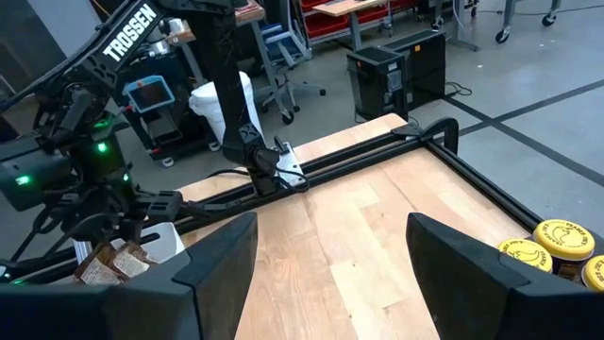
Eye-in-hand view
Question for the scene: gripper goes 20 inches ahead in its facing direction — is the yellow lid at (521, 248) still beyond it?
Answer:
no
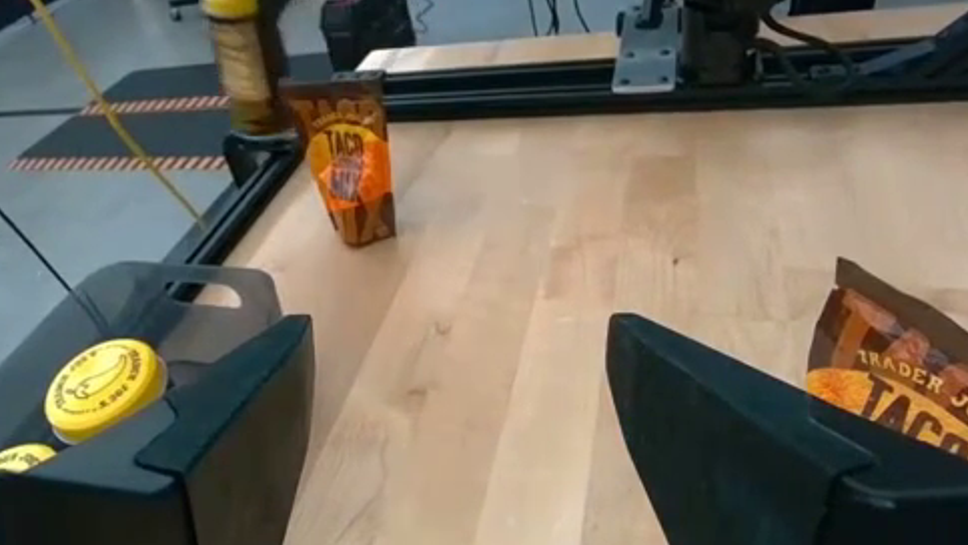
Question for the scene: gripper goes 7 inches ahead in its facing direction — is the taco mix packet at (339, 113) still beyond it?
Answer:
yes
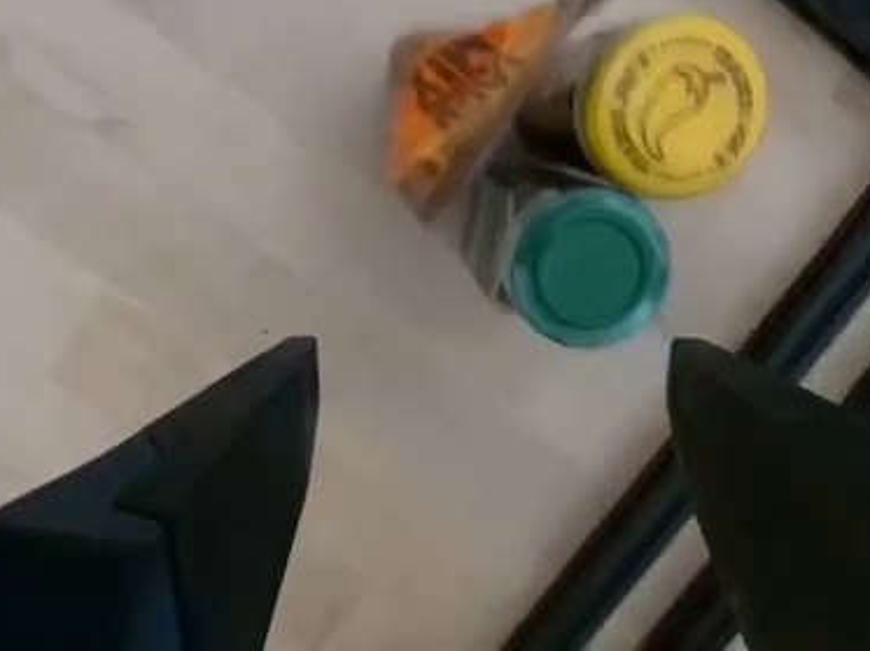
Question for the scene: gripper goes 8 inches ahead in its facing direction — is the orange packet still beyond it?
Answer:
no
